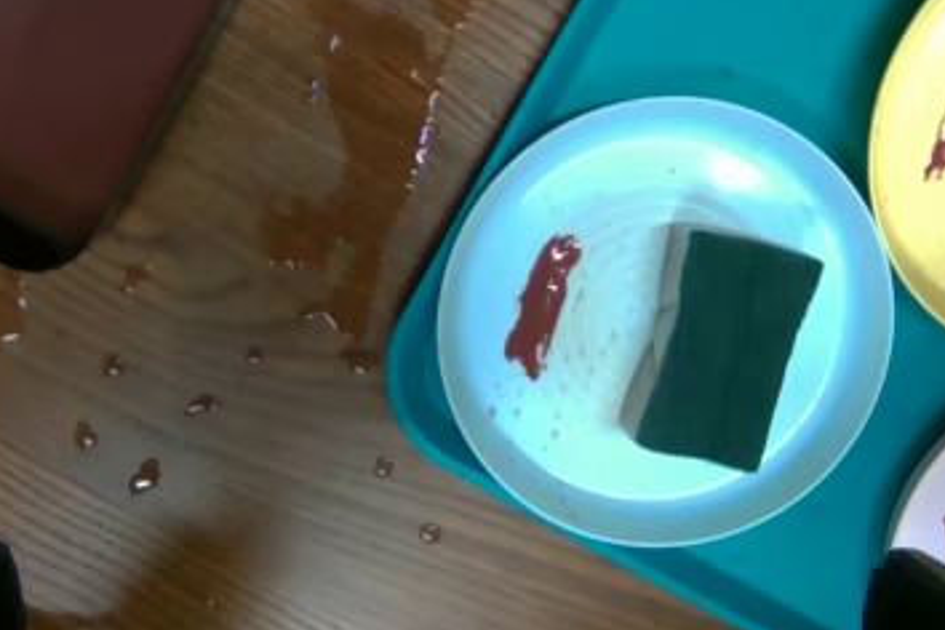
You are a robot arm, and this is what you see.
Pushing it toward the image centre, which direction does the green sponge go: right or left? left
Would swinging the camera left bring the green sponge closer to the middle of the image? no
